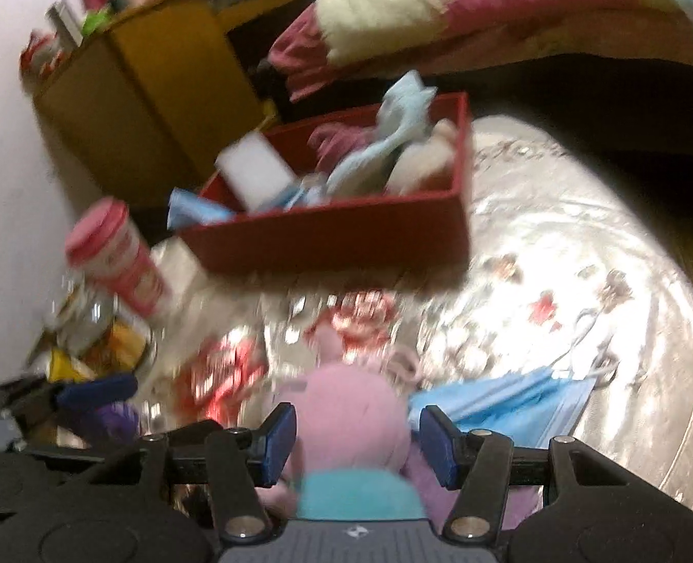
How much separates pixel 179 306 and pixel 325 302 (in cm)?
17.9

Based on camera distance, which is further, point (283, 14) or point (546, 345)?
point (283, 14)

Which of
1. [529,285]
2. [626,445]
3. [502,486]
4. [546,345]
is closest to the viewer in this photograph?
[502,486]

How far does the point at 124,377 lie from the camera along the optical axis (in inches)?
8.25

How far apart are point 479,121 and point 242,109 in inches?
30.30

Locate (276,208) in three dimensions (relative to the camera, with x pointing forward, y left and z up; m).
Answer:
(0.389, 0.072, 0.076)

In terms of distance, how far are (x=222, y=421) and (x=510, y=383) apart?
212mm

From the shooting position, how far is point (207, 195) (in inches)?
15.93

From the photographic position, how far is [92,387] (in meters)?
0.19

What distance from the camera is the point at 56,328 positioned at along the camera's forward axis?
0.866ft

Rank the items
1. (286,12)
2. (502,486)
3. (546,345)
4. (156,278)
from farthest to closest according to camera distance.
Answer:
1. (286,12)
2. (156,278)
3. (546,345)
4. (502,486)

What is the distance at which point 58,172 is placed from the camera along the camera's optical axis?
2.908 ft

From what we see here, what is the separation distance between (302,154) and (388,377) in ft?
1.04

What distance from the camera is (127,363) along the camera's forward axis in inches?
12.49

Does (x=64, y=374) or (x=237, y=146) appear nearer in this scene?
(x=64, y=374)

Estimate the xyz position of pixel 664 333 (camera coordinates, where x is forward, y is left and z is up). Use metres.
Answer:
(0.196, -0.219, -0.028)

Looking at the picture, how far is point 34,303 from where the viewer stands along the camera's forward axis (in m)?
0.84

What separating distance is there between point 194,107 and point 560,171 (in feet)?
2.75

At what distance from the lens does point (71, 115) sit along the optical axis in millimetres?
789

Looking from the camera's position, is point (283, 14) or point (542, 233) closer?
point (542, 233)

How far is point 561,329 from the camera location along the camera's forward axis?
23.0 centimetres

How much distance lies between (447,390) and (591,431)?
95 millimetres

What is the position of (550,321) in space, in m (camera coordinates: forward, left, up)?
(0.238, -0.140, -0.025)
